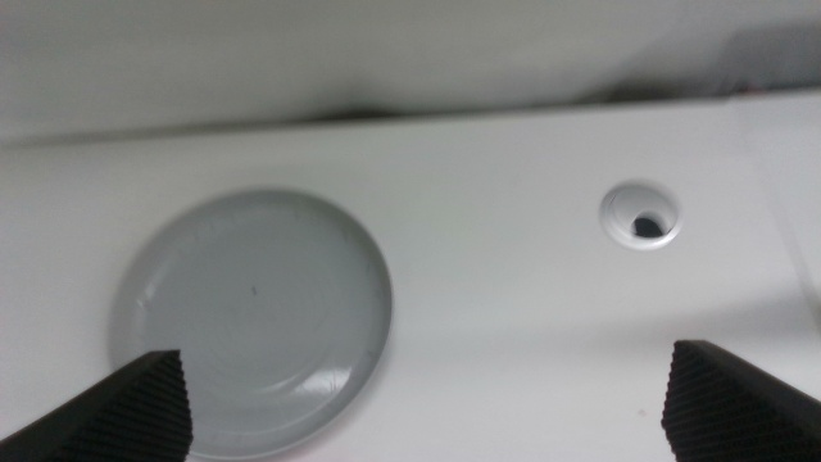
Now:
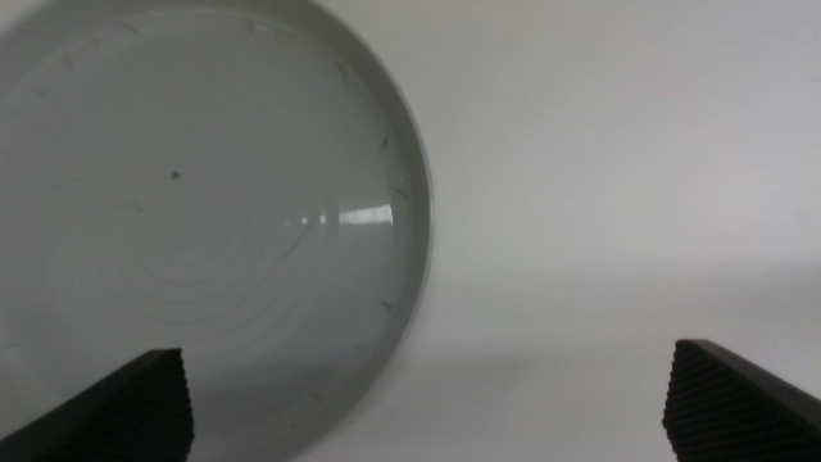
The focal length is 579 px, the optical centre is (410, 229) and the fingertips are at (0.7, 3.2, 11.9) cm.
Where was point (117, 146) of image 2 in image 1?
[221, 278]
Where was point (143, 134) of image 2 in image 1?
[236, 270]
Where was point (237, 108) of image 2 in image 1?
[288, 256]
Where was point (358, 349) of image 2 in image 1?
[354, 379]
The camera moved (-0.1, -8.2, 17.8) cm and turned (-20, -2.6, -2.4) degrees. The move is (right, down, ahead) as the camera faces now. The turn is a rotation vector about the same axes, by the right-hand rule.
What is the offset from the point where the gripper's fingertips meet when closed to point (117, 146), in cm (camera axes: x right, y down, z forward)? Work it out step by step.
Same point in image 1: (221, 278)
Lens distortion: small
Without the rotation = (221, 278) rotated by (20, 2.6, 2.4) degrees = (246, 65)
Shift in x = 246 - 117 = 129 px
Pixels from centre = 246 - 410 = -164 px
Depth = (focal length * move right - pixels from centre * move ahead) / shift = (579 * (-0.1) - (-164) * 17.8) / 129 = (-57.9 - (-2919.2)) / 129 = 2861.3 / 129 = 22.2 cm
Right of the camera = (x - centre x) * depth / focal length = (117 - 410) * 22.2 / 579 = -11.2 cm
Down from the camera = (y - centre y) * depth / focal length = (146 - 229) * 22.2 / 579 = -3.2 cm
Offset = (right, down, depth) - fingertips = (-11.2, -3.2, 22.2) - (0.7, 3.2, 11.9) = (-11.9, -6.4, 10.3) cm
Between the fingers? no
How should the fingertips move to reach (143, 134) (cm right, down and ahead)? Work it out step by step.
Same point in image 1: (236, 270)
Lens distortion: small
Without the rotation = (236, 270) rotated by (20, 2.6, 2.4) degrees = (261, 57)
Shift in x = 261 - 143 = 118 px
Pixels from centre = 261 - 410 = -149 px
Depth = (focal length * move right - pixels from centre * move ahead) / shift = (579 * (-0.1) - (-149) * 17.8) / 118 = (-57.9 - (-2652.2)) / 118 = 2594.3 / 118 = 22.0 cm
Right of the camera = (x - centre x) * depth / focal length = (143 - 410) * 22.0 / 579 = -10.1 cm
Down from the camera = (y - centre y) * depth / focal length = (134 - 229) * 22.0 / 579 = -3.6 cm
Offset = (right, down, depth) - fingertips = (-10.1, -3.6, 22.0) - (0.7, 3.2, 11.9) = (-10.8, -6.8, 10.1) cm
Between the fingers? no
